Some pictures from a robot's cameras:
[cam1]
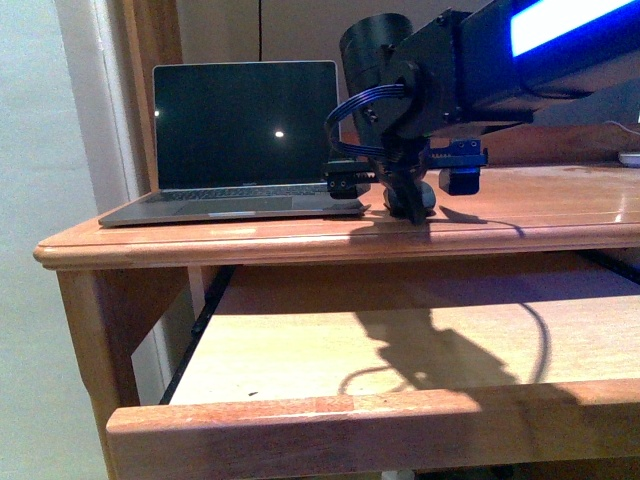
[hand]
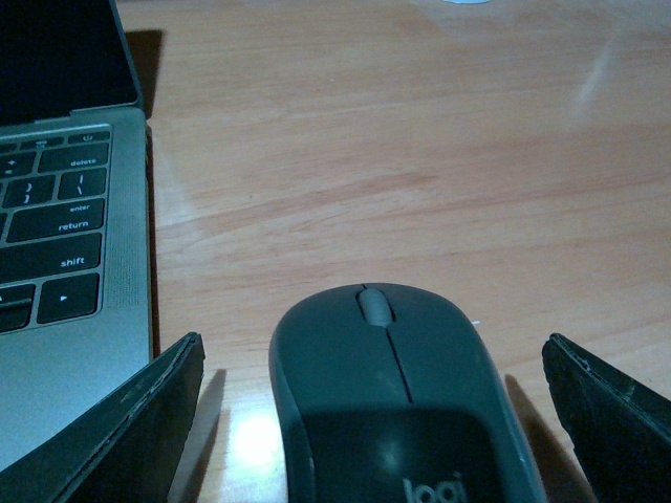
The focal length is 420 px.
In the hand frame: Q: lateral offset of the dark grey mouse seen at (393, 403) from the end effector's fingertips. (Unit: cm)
right: 0.4
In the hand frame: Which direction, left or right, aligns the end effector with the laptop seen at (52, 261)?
left
